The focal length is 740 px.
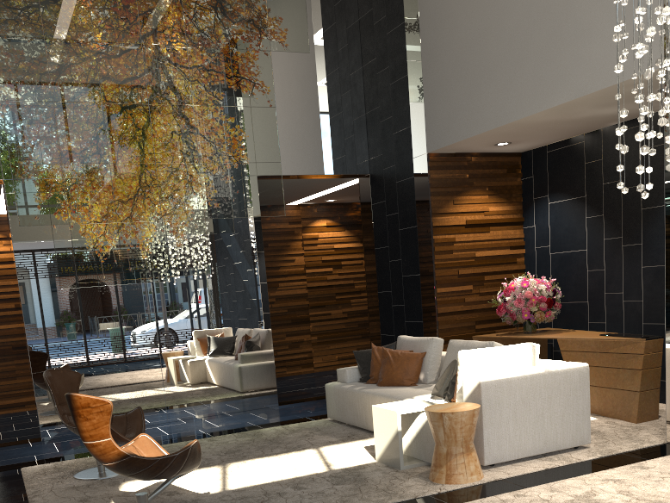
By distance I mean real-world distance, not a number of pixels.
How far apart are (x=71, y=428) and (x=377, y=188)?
5.19 meters

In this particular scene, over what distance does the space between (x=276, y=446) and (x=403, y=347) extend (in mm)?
1700

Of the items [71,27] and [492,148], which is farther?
[492,148]

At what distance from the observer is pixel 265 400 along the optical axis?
9081mm

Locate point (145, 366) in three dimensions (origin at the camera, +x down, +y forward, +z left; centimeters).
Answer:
(131, 850, 219)

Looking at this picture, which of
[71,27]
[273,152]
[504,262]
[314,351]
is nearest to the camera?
[71,27]

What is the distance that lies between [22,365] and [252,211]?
15.7ft

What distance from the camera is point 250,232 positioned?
9175mm

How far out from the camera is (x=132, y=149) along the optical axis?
25.4ft

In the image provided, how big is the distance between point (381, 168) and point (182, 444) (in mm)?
4360

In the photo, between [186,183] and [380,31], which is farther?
[380,31]

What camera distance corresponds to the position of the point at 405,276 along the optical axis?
30.3ft

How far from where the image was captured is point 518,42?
23.9ft

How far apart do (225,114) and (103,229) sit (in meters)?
1.77

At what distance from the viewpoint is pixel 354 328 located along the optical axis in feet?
42.4

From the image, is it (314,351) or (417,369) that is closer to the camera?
(417,369)

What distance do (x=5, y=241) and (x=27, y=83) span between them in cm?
399

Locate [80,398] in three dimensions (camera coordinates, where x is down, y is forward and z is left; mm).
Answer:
(858, 4320, 1511)

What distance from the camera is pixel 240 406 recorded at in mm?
8934

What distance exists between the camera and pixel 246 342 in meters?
9.04

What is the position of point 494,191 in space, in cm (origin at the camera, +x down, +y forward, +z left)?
(-67, 904, -187)

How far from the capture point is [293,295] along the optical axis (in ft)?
41.0

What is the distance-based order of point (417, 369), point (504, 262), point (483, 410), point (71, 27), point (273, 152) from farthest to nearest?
point (504, 262), point (273, 152), point (71, 27), point (417, 369), point (483, 410)
